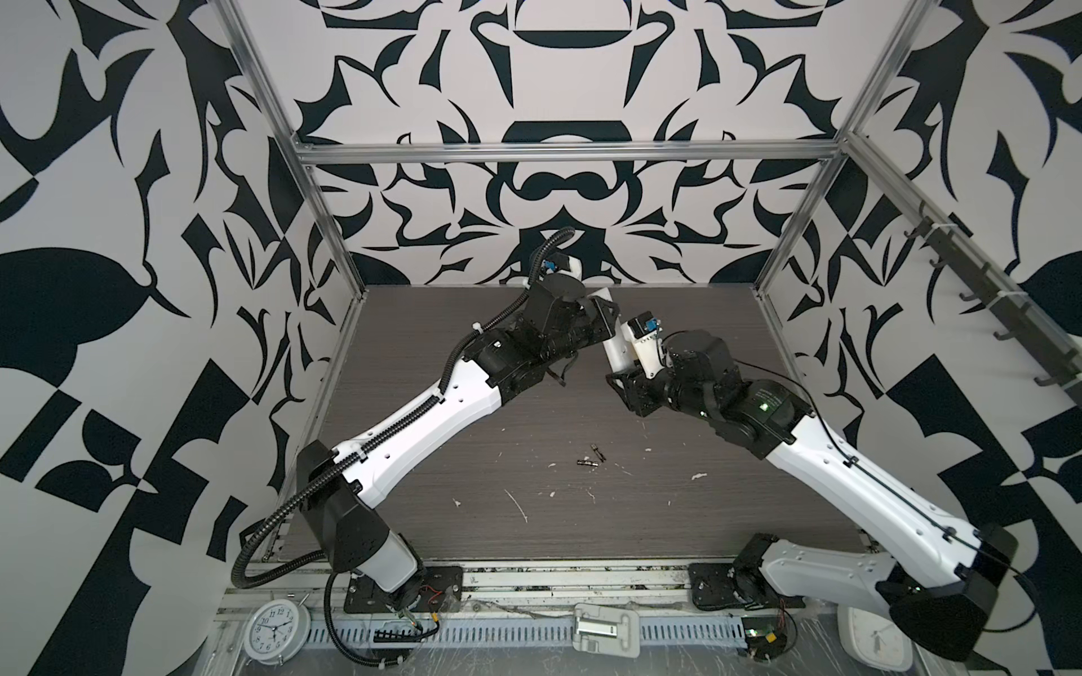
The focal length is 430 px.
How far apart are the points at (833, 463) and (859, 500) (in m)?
0.04
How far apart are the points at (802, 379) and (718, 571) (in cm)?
57.3
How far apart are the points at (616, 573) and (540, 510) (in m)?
0.18
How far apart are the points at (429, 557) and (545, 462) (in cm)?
28.1
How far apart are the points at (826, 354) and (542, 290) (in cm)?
83.7
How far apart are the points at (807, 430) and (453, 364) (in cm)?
40.2
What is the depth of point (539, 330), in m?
0.52
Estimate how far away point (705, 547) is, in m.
0.80
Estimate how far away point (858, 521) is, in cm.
44.9
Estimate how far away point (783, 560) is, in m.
0.61
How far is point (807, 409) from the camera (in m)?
0.49
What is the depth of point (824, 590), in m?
0.55
